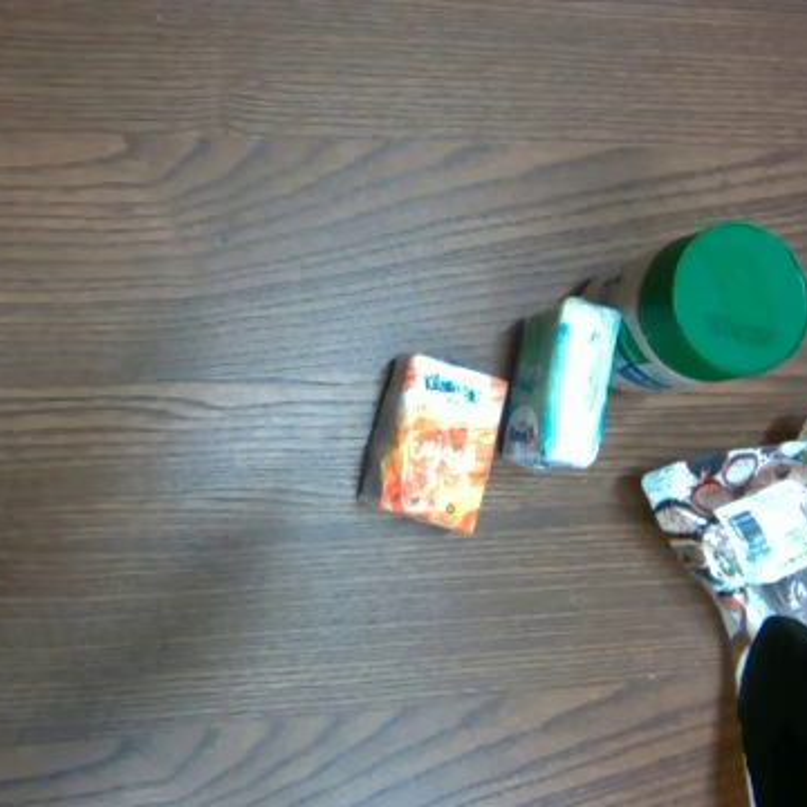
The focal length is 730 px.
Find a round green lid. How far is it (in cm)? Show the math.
Position in the image: (727, 303)
Opposite edges: (647, 334), (802, 276)
Span in pixels = √((802 − 647)² + (334 − 276)²) = 165 px
True span ≈ 7.0 cm
Depth = focal length × true span / span in pixels = 730 × 7.0 / 165 = 31.0 cm
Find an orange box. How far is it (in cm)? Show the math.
Position in the image: (442, 406)
Opposite edges: (413, 516), (457, 368)
Span in pixels = √((457 − 413)² + (516 − 368)²) = 154 px
True span ≈ 7.2 cm
Depth = focal length × true span / span in pixels = 730 × 7.2 / 154 = 34.1 cm
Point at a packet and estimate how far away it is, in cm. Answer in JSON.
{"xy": [781, 516], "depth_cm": 34.7}
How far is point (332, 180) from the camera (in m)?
0.367
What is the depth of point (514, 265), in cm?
37.8
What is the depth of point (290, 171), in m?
0.364
